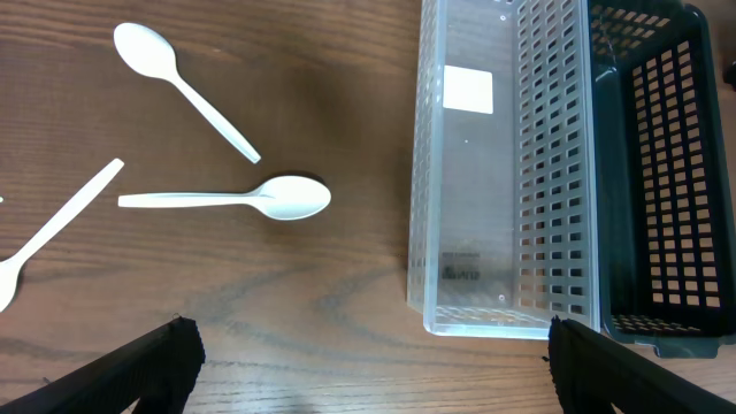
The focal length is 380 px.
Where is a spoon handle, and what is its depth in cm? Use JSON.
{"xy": [221, 124], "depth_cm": 31.8}
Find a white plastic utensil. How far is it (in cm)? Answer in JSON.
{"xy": [292, 197], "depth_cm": 31.4}
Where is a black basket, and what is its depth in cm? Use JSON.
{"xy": [665, 219], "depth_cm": 34.7}
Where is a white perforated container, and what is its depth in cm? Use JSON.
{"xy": [504, 263], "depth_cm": 34.8}
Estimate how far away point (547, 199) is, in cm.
31.5
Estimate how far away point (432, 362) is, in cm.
32.2
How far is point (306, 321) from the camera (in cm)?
30.8
